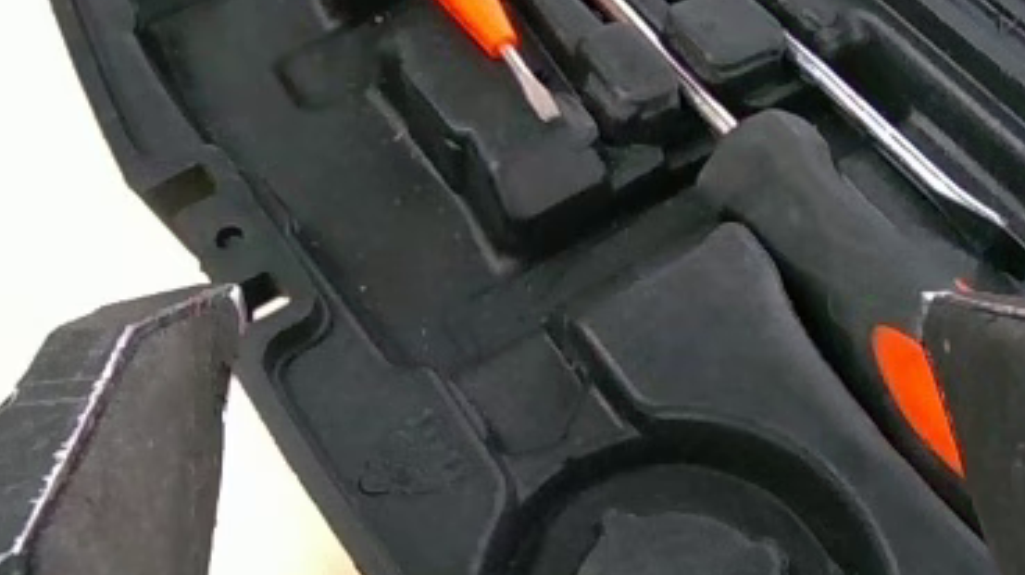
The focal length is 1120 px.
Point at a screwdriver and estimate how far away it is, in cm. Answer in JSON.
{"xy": [859, 281], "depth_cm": 18.0}
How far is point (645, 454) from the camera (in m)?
0.174
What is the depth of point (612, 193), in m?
0.206
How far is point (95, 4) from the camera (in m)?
0.223
